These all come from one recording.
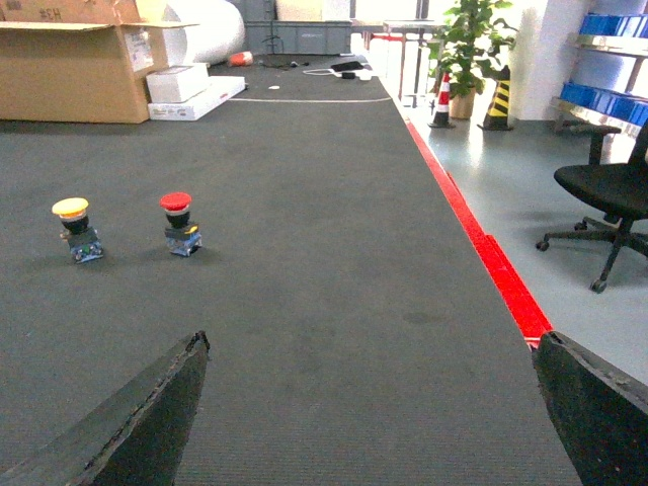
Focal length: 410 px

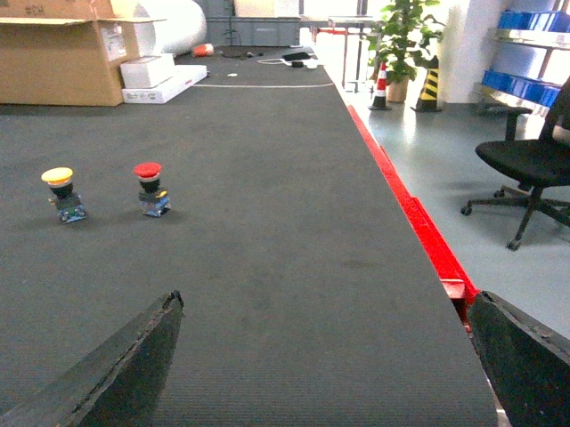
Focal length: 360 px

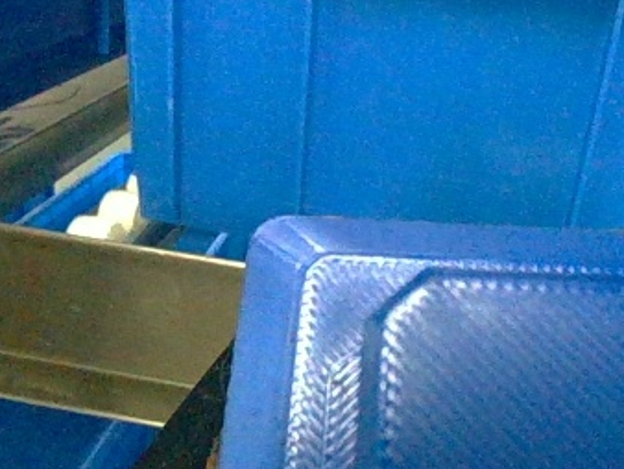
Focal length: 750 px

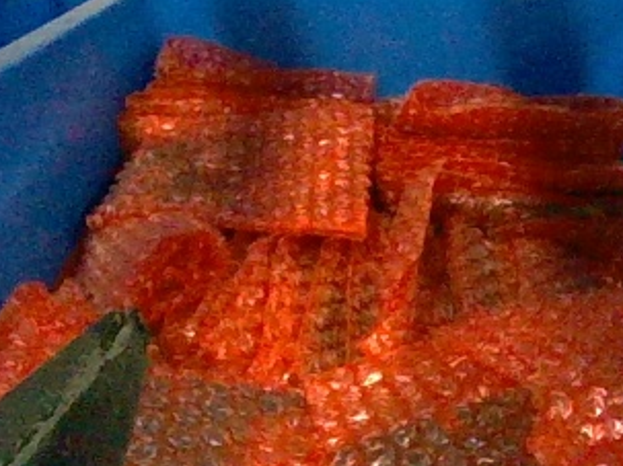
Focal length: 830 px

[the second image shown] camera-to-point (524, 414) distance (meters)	0.080
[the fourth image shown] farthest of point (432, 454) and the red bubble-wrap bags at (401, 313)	red bubble-wrap bags at (401, 313)
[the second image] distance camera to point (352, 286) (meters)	0.429
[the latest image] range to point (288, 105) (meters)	0.490
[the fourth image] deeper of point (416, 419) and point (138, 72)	point (138, 72)
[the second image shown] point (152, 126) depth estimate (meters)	0.983
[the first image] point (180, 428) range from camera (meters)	0.087
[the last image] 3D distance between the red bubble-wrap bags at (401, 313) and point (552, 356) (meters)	0.068
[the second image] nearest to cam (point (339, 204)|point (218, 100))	point (339, 204)
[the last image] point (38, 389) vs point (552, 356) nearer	point (38, 389)
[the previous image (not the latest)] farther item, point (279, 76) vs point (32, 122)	point (32, 122)
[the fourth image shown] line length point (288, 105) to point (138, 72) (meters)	0.103
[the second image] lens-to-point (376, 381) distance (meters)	0.327
